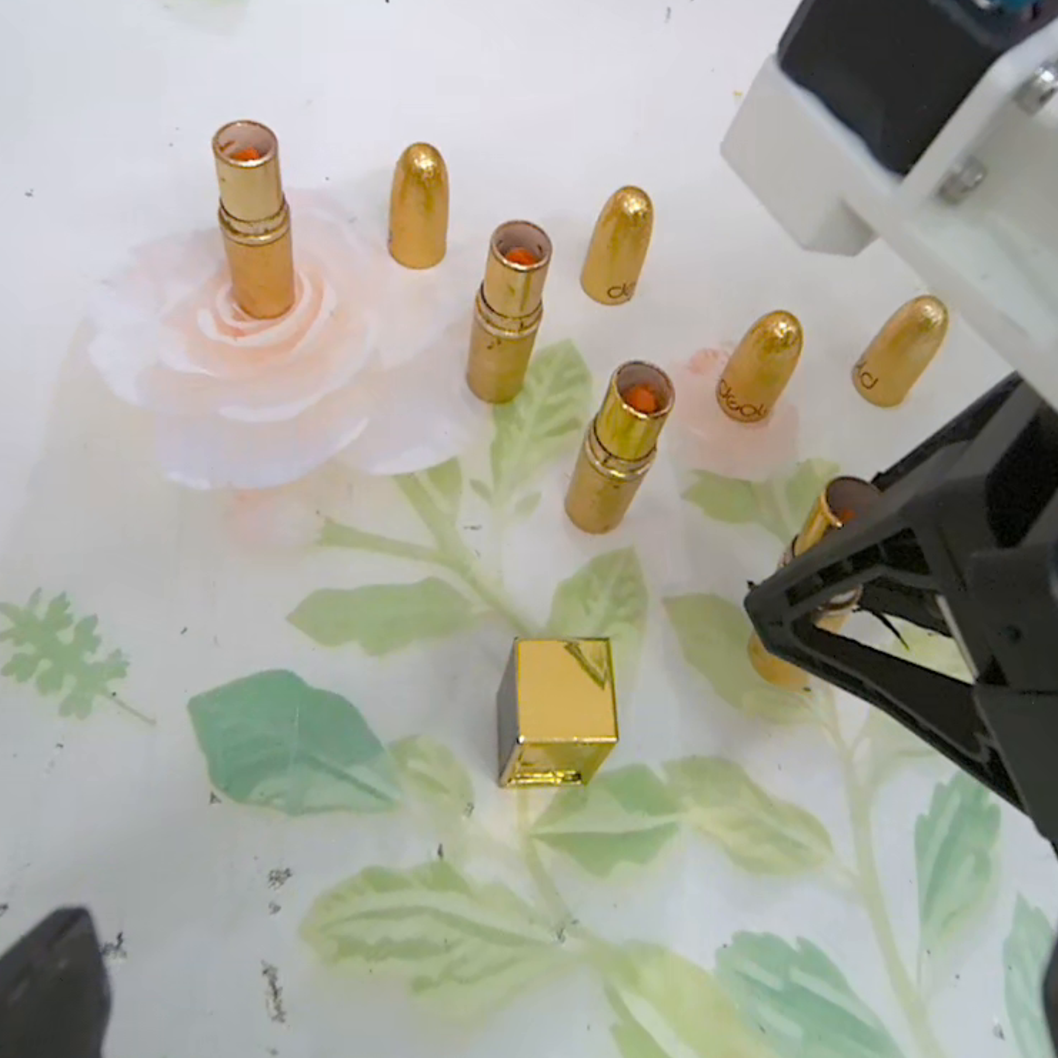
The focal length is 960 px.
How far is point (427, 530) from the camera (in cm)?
27.6
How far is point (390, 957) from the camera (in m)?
0.220
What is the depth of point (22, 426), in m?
0.269
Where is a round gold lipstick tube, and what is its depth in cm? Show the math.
Pixel: (252, 179)
Edge pixels: (245, 122), (263, 318)
Size in the image = √((263 − 245)² + (318 − 122)²) = 197 px
Real size ≈ 5.8 cm
Depth = focal length × real size ÷ size in the image = 960 × 5.8 ÷ 197 = 28.3 cm
